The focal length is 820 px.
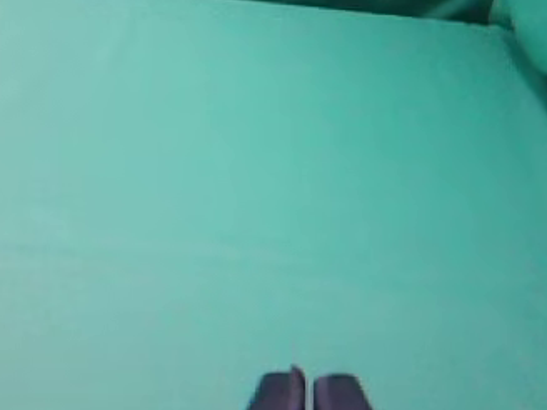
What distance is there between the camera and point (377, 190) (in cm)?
33.3

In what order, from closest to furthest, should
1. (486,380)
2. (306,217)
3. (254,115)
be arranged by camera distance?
(486,380) < (306,217) < (254,115)

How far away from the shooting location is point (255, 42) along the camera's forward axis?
43.3cm

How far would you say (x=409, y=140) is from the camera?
1.201ft

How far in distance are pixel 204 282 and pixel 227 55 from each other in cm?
17.1

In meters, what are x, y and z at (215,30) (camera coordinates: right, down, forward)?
(-0.031, -0.094, 0.442)

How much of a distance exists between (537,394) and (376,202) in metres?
0.104

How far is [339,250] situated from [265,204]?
3.8 centimetres

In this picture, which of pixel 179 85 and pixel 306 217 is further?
pixel 179 85

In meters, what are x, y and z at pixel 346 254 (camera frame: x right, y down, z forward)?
(0.027, 0.018, 0.300)

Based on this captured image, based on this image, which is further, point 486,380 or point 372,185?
point 372,185

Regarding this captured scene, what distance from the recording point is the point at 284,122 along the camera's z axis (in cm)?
37.1

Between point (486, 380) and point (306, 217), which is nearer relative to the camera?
point (486, 380)

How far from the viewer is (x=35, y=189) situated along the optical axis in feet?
1.046

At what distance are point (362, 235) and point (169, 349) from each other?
9.0 centimetres

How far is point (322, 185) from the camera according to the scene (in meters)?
0.333

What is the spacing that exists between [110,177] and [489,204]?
153 millimetres

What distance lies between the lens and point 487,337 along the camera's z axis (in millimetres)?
270

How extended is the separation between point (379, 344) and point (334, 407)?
166 mm

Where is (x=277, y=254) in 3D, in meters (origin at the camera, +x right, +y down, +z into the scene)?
(0.002, 0.018, 0.297)

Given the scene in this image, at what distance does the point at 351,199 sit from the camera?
0.327 m

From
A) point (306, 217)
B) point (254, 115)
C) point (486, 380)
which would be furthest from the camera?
point (254, 115)

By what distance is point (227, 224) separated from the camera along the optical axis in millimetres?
310
